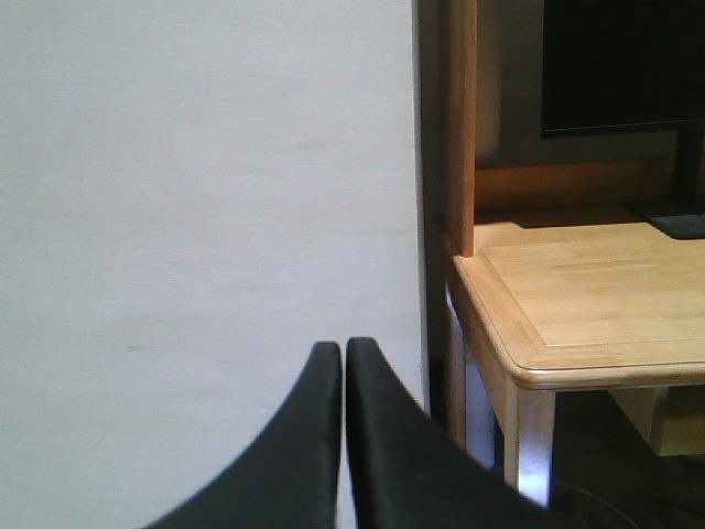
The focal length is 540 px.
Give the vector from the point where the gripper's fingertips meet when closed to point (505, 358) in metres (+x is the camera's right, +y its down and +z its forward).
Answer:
(0.165, 0.087, 0.433)

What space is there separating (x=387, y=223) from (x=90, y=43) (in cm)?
45.8

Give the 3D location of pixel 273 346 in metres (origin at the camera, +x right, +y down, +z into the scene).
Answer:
(-0.106, 0.165, 0.861)

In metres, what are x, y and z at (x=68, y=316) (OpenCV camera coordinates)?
(-0.418, 0.115, 0.847)

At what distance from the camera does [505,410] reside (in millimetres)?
593

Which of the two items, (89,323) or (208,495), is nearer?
(208,495)

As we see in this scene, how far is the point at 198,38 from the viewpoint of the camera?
2.323 feet

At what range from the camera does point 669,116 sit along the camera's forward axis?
2.647 ft

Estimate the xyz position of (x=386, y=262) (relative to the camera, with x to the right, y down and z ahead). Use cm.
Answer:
(6.7, 3.1, 81.0)

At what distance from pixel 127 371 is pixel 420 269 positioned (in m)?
0.492

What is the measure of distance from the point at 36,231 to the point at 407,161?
0.543m

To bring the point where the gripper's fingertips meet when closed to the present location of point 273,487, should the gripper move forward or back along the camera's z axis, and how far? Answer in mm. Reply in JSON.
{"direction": "back", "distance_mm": 54}

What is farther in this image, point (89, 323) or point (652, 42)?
point (89, 323)

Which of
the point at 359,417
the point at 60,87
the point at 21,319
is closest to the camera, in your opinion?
the point at 359,417

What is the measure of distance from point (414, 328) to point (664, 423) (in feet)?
1.194

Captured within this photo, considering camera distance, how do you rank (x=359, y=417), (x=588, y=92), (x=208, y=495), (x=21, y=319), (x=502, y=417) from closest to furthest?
(x=208, y=495) < (x=359, y=417) < (x=502, y=417) < (x=588, y=92) < (x=21, y=319)

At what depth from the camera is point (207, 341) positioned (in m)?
0.859

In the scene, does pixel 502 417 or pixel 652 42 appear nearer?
pixel 502 417

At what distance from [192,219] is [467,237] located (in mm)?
401

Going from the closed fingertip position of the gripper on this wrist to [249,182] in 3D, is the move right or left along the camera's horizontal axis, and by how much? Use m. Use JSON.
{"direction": "left", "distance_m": 0.130}

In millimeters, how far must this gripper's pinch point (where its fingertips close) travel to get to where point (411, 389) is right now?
797

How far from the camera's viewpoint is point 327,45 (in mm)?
710

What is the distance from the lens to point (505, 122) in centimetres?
103.1

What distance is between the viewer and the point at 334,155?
758 mm

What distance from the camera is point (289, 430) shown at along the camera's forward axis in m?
0.082

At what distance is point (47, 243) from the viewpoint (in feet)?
2.643

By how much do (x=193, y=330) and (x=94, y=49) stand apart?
0.421m
